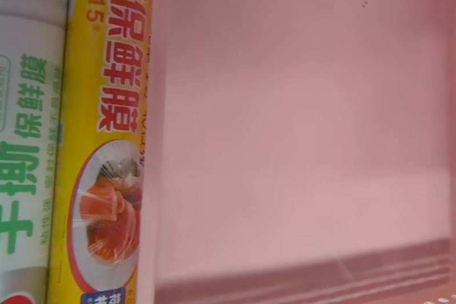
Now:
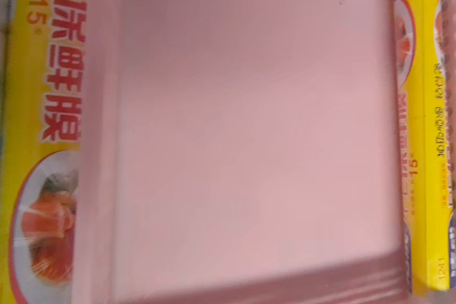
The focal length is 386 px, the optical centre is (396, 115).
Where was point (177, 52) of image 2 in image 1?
[213, 50]
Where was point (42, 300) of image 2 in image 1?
[97, 277]
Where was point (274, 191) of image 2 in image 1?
[299, 183]
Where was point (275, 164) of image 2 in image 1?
[301, 158]
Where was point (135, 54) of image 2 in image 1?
[175, 51]
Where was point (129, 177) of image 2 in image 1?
[169, 166]
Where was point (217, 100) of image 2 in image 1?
[249, 96]
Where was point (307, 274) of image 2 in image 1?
[329, 264]
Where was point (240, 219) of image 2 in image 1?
[269, 210]
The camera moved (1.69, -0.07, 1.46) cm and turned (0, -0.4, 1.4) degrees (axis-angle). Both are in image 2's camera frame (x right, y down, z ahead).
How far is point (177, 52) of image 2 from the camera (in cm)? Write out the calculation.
Same point in image 1: (213, 50)
Lens distortion: small
With the camera's turn undone = (213, 50) rotated by (0, 0.4, -1.4) degrees = (215, 55)
Disparity in x = 215 − 177 = 38 px
Pixels from centre = 215 − 396 = -181 px
Depth = (focal length × move right − pixels from centre × move ahead) ÷ disparity = (386 × 1.69 − (-181) × 1.46) ÷ 38 = (652.34 − (-264.26)) ÷ 38 = 916.6 ÷ 38 = 24.1 cm
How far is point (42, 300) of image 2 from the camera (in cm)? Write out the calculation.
Same point in image 1: (97, 277)
Lens distortion: small, but non-square pixels can throw off triangulation
Estimated depth ≈ 17.0 cm
